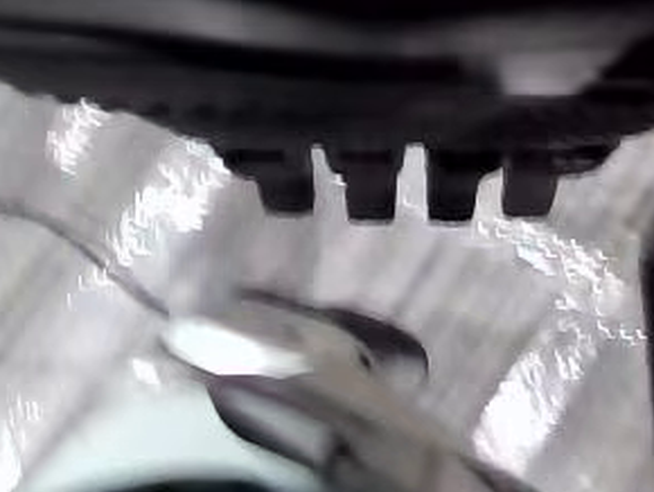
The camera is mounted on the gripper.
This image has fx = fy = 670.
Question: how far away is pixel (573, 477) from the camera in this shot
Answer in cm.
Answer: I'd say 62.7 centimeters.

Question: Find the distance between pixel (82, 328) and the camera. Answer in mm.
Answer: Roughly 647 millimeters.

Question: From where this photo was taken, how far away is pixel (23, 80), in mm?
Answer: Close to 68 millimeters.

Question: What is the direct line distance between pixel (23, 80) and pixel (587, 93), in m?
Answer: It comes to 0.052 meters.

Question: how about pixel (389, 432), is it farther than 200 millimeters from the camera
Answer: No

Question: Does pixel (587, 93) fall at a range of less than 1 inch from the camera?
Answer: No

